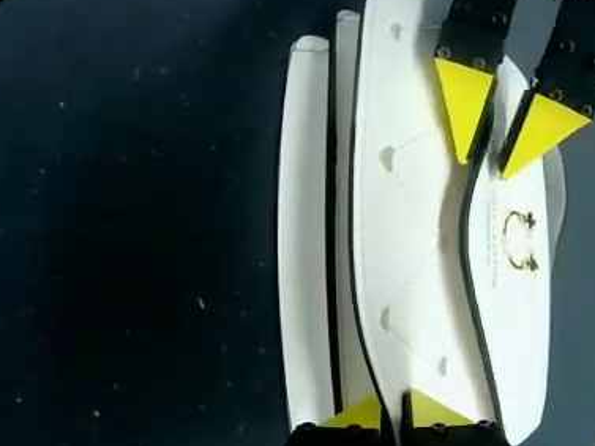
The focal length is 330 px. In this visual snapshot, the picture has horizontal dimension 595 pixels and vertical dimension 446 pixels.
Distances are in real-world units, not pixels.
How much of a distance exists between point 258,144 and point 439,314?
9.7 centimetres

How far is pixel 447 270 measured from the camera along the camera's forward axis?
10.8 cm

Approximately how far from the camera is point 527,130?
0.301 feet

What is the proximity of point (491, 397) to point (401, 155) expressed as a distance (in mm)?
109

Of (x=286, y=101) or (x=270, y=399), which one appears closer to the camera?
(x=270, y=399)

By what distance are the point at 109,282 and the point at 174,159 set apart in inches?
1.99

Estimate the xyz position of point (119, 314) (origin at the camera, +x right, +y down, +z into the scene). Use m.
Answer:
(-0.068, 0.029, 0.107)

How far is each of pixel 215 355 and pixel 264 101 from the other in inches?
4.10

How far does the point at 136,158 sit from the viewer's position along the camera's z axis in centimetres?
11.7

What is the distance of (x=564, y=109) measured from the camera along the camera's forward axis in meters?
0.077

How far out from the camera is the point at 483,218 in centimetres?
11.0

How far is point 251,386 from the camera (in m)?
0.120

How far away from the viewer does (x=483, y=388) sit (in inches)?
4.40

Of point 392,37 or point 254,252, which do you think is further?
point 254,252

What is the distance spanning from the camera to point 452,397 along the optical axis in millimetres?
104

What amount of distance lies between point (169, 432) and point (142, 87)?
5.22 inches

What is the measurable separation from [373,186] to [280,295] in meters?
0.060

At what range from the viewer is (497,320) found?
110mm

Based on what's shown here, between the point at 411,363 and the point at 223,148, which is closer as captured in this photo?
the point at 411,363

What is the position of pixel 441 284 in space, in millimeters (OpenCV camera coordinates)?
(49, 21, 106)

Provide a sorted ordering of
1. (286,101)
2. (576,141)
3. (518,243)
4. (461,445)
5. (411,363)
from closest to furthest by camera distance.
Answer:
(461,445) < (411,363) < (518,243) < (286,101) < (576,141)

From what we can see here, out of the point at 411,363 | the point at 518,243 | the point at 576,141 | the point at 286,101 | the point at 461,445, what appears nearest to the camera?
the point at 461,445

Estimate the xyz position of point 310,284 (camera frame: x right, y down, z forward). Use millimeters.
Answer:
(5, 24, 131)
